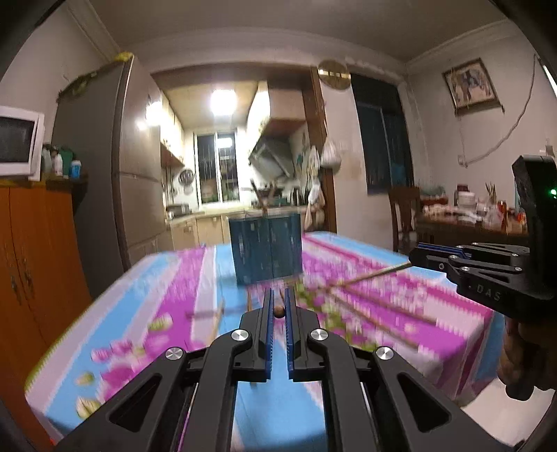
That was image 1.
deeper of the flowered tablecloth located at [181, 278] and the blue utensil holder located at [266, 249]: the flowered tablecloth
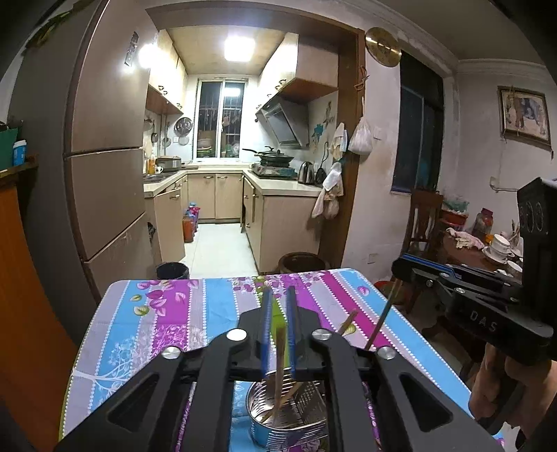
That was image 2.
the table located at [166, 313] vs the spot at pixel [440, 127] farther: the spot at pixel [440, 127]
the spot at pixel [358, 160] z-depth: 4.2 ft
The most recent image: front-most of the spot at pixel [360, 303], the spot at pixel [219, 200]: the spot at pixel [360, 303]
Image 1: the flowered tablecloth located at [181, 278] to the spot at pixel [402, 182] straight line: 7.7 ft
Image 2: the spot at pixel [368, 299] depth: 1.7 ft
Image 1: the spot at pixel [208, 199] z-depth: 11.9 ft
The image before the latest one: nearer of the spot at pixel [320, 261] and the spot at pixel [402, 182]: the spot at pixel [320, 261]
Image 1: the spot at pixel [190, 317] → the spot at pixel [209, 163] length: 12.1 ft
